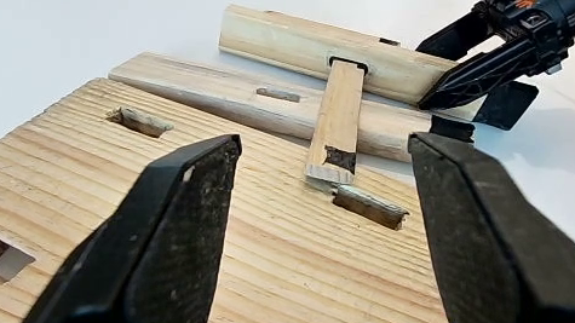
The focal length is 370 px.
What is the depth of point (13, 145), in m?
0.19
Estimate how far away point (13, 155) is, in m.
0.18
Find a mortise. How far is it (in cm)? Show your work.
Location: (139, 121)
Opposite edges: (112, 112), (165, 130)
Size in pixels = sqrt((165 - 112)^2 + (130 - 112)^2) = 56 px
Real size ≈ 3.4 cm
Depth = focal length * real size / size in pixels = 370 * 3.4 / 56 = 22.5 cm
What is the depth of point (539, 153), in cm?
26.9
